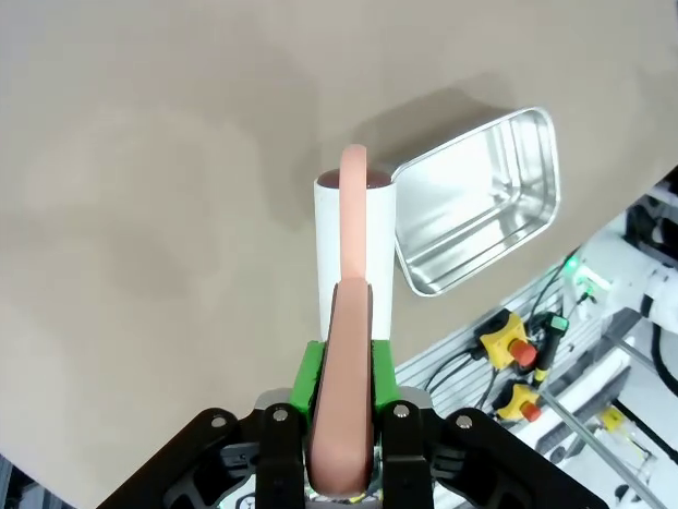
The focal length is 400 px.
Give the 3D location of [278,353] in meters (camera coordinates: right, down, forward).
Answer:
(-0.059, 0.097, 0.375)

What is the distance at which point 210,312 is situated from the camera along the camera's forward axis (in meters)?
0.34

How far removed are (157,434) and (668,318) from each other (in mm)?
818

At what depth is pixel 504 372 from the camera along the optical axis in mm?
775

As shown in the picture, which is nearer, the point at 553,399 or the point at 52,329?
the point at 52,329

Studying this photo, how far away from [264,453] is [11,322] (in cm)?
33.1

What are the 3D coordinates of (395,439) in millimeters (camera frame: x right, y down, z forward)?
(14, 46, 90)

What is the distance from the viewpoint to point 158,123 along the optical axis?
0.852 feet

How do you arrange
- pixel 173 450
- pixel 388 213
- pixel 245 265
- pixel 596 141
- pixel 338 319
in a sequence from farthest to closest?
pixel 596 141, pixel 245 265, pixel 388 213, pixel 338 319, pixel 173 450

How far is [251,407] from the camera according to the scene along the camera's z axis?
0.39 metres

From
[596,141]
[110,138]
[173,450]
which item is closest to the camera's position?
[173,450]

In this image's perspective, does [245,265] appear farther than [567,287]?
No

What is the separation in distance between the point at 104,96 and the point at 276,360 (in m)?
0.28

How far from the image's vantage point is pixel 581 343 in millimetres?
877

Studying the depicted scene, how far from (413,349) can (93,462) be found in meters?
0.40

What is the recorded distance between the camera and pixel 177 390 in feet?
1.16

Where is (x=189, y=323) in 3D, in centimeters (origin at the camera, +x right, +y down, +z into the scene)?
(-13.3, 6.1, 33.1)

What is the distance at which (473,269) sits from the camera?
345 millimetres

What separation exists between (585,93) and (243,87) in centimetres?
39.0

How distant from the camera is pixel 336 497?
0.304 feet

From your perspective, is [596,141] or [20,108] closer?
[20,108]

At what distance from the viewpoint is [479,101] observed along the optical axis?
1.121 feet

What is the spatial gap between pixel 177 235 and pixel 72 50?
6.70 inches
